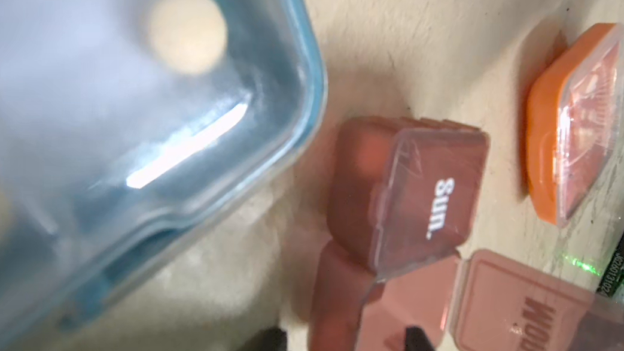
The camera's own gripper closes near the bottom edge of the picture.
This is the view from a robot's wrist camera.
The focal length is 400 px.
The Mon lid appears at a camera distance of ten centimetres.
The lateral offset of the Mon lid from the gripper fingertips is five centimetres to the right.
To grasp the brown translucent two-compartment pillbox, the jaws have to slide right.
